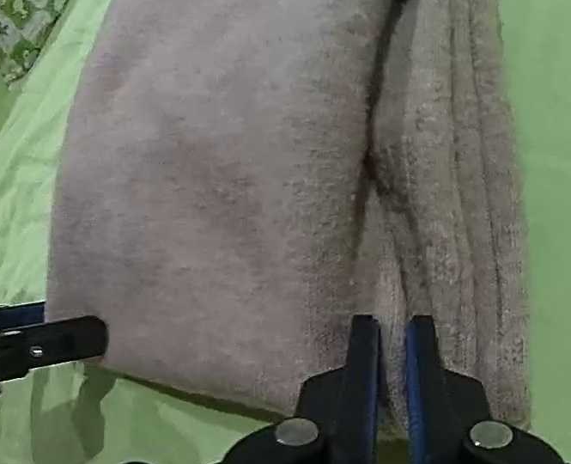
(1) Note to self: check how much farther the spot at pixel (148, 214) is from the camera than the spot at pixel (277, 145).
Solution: 52 mm
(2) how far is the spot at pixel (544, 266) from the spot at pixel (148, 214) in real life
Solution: 146 mm
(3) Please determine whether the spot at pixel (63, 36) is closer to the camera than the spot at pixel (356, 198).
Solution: no
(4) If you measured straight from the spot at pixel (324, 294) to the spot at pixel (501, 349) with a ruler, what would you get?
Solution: 52 mm
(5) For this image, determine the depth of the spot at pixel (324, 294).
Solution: 146 mm
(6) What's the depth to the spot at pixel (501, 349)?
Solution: 135 mm
